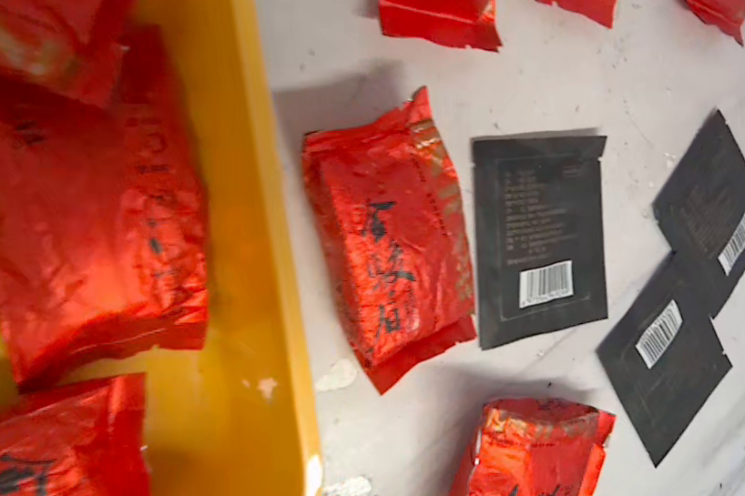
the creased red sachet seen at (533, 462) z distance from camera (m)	0.27
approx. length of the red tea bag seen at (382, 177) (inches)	3
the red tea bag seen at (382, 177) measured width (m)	0.05
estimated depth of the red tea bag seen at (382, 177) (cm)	22
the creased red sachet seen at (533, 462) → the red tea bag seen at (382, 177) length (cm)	14
